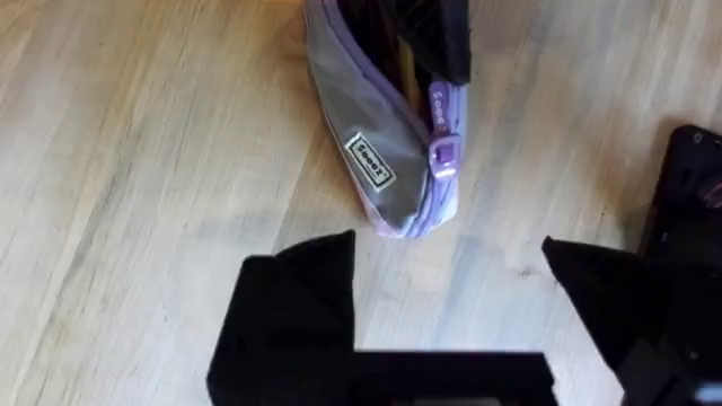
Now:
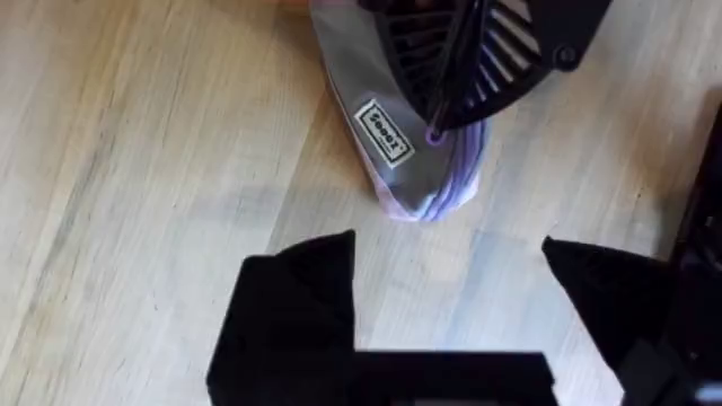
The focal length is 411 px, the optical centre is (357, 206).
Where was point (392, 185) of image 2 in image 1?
[378, 206]
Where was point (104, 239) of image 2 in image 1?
[119, 256]
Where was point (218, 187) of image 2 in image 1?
[224, 208]
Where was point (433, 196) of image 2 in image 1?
[415, 216]
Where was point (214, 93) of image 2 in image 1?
[221, 124]
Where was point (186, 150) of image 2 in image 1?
[195, 175]
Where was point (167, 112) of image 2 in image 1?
[179, 141]
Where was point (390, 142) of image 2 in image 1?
[375, 169]
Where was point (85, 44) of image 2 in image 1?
[106, 81]
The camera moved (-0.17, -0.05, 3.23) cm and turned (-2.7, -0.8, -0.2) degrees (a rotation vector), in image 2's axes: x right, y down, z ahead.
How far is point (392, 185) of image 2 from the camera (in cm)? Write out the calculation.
In image 1: (378, 206)
Lens distortion: small
Without the rotation = (378, 206) rotated by (2.7, 0.8, 0.2) degrees = (384, 187)
Disparity in x = 384 − 392 = -8 px, too small to triangulate
Depth ≈ 25.4 cm
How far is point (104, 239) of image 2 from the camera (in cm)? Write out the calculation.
In image 1: (119, 256)
Lens distortion: small
Without the rotation = (119, 256) rotated by (2.7, 0.8, 0.2) degrees = (128, 235)
Disparity in x = 128 − 104 = 24 px
Pixels from centre = 128 − 357 = -229 px
Depth = (focal length × move right − pixels from centre × move ahead) ÷ disparity = (411 × (-0.17) − (-229) × 3.23) ÷ 24 = (-69.87 − (-739.67)) ÷ 24 = 669.8 ÷ 24 = 27.9 cm
